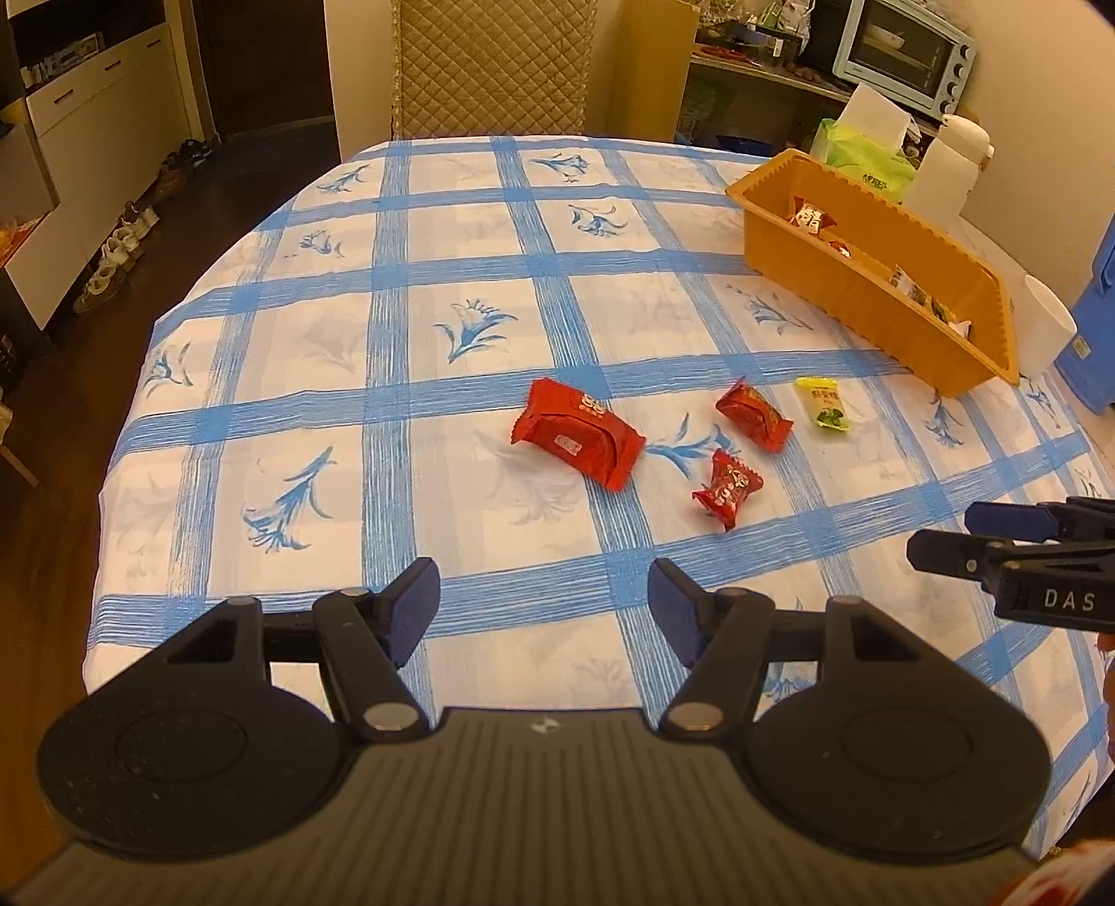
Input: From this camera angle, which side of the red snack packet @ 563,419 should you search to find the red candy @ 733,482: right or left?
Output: Right
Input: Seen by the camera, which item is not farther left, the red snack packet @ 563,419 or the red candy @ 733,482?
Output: The red candy
